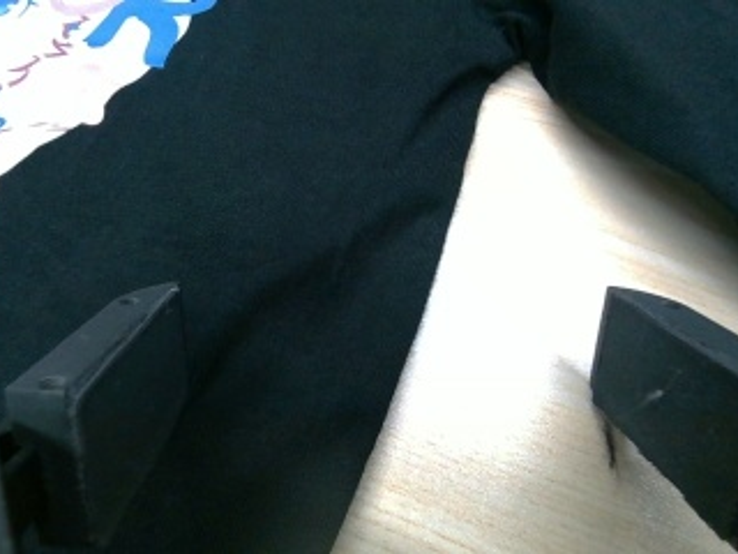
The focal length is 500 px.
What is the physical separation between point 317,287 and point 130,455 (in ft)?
0.19

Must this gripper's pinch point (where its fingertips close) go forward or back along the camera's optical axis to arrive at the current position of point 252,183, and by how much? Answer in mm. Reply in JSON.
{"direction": "forward", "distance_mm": 23}

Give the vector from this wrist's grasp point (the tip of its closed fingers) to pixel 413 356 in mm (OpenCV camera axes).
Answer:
(6, 12, 4)

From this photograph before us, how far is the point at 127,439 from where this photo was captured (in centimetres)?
7.2

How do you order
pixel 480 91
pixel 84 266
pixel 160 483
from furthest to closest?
pixel 480 91 > pixel 84 266 > pixel 160 483

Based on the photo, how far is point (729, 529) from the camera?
0.07 metres

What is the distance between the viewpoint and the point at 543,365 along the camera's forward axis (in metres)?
0.13

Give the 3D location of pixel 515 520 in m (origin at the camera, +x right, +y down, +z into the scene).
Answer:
(0.034, 0.056, 0.117)

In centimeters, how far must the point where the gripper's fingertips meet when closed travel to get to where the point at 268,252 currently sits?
3.2

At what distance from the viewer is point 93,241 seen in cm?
12.1

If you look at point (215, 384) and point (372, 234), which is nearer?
point (215, 384)

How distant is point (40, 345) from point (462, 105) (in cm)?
13.9

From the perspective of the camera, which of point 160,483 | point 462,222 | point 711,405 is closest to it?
point 711,405

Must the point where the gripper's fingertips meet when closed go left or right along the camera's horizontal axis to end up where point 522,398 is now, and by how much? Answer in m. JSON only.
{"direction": "right", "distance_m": 0.035}

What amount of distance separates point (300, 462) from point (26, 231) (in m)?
0.09

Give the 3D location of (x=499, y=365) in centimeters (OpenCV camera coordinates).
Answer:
(3.4, 2.3, 13.3)

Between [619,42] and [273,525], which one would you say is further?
[619,42]

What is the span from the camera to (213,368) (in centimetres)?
10.6

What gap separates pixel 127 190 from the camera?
5.13 inches

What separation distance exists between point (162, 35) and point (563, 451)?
0.564ft

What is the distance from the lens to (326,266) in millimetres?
123

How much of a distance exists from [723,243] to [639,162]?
0.112 feet

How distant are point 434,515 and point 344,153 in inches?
3.92

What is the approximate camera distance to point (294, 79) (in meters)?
0.16

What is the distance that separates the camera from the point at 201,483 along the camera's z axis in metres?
0.09

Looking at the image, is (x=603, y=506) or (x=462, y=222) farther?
(x=462, y=222)

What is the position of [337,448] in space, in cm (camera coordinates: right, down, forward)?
(-0.6, 3.4, 9.9)
